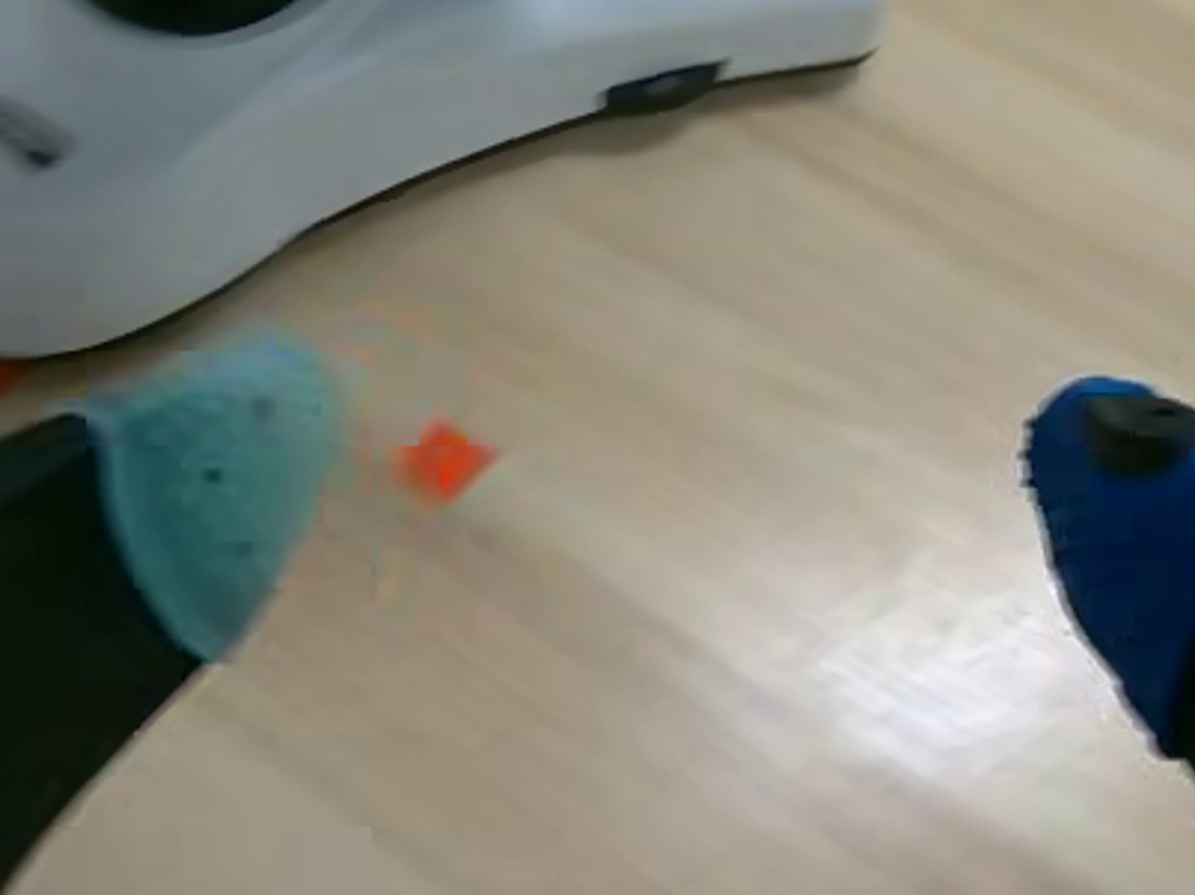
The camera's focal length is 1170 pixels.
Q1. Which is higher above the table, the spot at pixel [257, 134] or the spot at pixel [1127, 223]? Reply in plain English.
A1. It's the spot at pixel [257, 134].

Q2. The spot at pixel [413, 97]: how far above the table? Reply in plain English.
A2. Its height is 1.9 in.

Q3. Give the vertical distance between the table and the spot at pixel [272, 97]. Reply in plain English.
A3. It's 2.5 in up.

